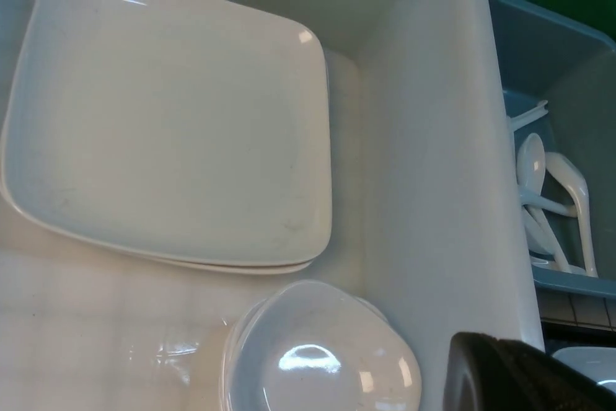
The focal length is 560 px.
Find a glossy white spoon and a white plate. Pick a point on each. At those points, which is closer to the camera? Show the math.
Glossy white spoon: pixel (562, 169), depth: about 58.5 cm
White plate: pixel (165, 147), depth: about 42.2 cm
Compare the depths: 42.2 < 58.5
Answer: white plate
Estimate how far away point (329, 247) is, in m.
0.46
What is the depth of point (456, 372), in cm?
9.8
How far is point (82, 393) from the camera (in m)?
0.35
